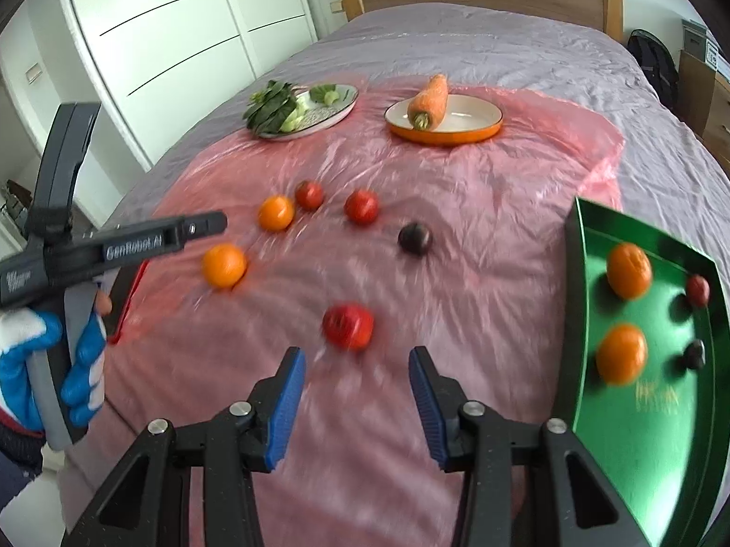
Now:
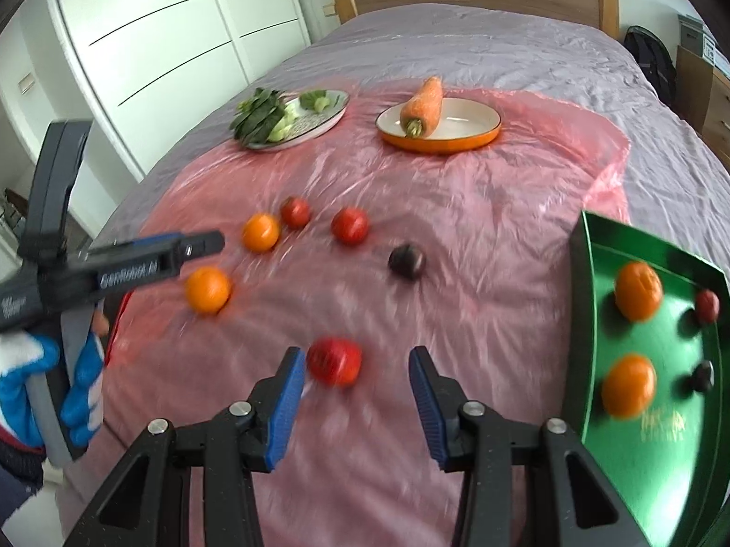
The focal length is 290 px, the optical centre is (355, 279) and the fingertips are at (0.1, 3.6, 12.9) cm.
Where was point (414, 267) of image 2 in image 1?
[422, 243]
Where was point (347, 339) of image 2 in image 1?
[361, 305]
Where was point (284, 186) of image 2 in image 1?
[298, 171]
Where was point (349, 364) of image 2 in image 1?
[363, 327]
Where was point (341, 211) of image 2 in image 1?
[354, 194]
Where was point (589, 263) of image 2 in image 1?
[582, 246]
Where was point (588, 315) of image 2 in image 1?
[581, 293]
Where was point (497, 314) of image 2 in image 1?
[498, 285]
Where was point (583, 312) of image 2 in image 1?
[576, 289]
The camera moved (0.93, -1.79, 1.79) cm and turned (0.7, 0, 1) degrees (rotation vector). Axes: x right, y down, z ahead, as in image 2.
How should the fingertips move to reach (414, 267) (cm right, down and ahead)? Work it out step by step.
Match in image 1: (422, 243)
Lens distortion: small
With the camera's turn undone = (422, 243) rotated by (-0.7, 0, -1) degrees = (421, 245)
Shift in y = 245 - 267 = -22 px
Pixels from centre = 245 - 279 = -34 px
Depth = (focal length * move down - pixels from centre * move ahead) / shift = (290 * (-1.79) - (-34) * 1.79) / (-22) = (-519.1 - (-60.86)) / (-22) = -458.24 / (-22) = 20.8 cm
Right of the camera = (x - centre x) * depth / focal length = (414 - 355) * 20.8 / 290 = 4.2 cm
Down from the camera = (y - centre y) * depth / focal length = (267 - 279) * 20.8 / 290 = -0.9 cm
Offset = (right, down, depth) - fingertips = (4.2, -0.9, 20.8) - (0.1, 3.6, 12.9) = (4.1, -4.5, 7.9) cm
Would the fingertips close on that exact spot? no
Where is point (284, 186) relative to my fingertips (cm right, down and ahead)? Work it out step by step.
Match in image 1: (298, 171)
Lens distortion: small
With the camera's turn undone = (298, 171) rotated by (-0.7, 0, -1) degrees = (296, 176)
Shift in x = 296 - 284 = 12 px
Pixels from centre = 296 - 355 = -59 px
Depth = (focal length * move right - pixels from centre * move ahead) / shift = (290 * 0.93 - (-59) * 1.79) / 12 = (269.7 - (-105.61)) / 12 = 375.31 / 12 = 31.3 cm
Right of the camera: about -8.1 cm
Down from the camera: about -10.7 cm
Offset = (right, down, depth) - fingertips = (-8.1, -10.7, 31.3) - (0.1, 3.6, 12.9) = (-8.2, -14.3, 18.4) cm
Would the fingertips close on that exact spot? no
